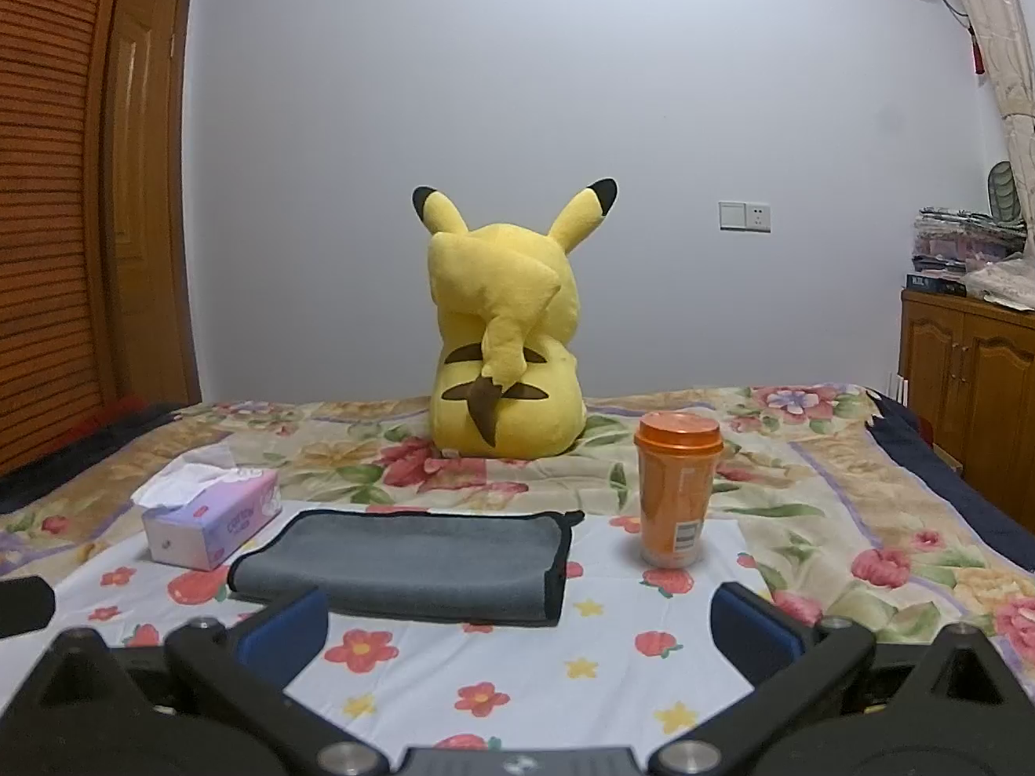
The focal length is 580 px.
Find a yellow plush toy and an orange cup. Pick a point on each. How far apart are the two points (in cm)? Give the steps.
Yellow plush toy: at (504, 285), depth ≈ 78.4 cm
Orange cup: at (678, 445), depth ≈ 48.9 cm
Offset across the image ≈ 27.6 cm
Depth offset = 78.4 − 48.9 = 29.5 cm
Distance = √(offset across the image² + depth offset²) = √(27.6² + 29.5²) = 40.4 cm
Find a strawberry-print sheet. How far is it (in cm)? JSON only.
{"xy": [630, 668], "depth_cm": 39.5}
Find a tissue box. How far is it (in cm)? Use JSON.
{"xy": [198, 533], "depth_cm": 50.7}
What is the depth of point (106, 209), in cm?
86.2
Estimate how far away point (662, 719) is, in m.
0.342
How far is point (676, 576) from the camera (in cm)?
51.7
